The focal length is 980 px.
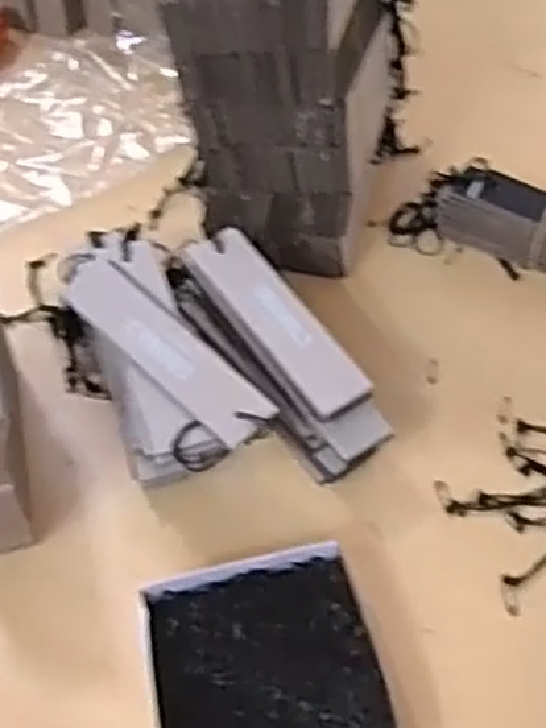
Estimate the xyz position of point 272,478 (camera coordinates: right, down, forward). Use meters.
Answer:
(0.000, 0.059, 0.523)

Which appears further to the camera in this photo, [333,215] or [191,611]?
[333,215]

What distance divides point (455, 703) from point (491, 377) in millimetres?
189

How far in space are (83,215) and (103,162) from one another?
56mm

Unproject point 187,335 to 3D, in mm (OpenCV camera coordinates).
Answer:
(-43, -15, 499)

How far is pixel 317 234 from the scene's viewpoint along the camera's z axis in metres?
0.59

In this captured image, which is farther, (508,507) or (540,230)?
(540,230)

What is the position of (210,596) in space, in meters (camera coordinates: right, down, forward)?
(-0.029, 0.107, 0.471)

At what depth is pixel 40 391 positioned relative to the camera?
57.3 centimetres

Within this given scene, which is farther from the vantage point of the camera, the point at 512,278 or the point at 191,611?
the point at 512,278

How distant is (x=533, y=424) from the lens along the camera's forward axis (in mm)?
543

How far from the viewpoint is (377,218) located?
2.157 ft

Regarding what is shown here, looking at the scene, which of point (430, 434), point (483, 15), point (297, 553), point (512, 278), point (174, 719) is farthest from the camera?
point (483, 15)

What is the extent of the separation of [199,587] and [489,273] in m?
0.28

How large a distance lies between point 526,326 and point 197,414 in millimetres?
228

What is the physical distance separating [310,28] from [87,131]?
0.28 meters

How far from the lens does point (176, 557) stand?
1.661 feet

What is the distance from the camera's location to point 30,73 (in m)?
0.76

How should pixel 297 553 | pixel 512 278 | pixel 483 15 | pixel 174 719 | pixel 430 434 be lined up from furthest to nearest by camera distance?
pixel 483 15 → pixel 512 278 → pixel 430 434 → pixel 297 553 → pixel 174 719

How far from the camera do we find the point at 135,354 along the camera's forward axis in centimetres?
48.6

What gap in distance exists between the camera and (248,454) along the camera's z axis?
1.736 ft

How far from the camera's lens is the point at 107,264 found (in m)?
0.52

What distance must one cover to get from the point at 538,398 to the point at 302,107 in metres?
0.21
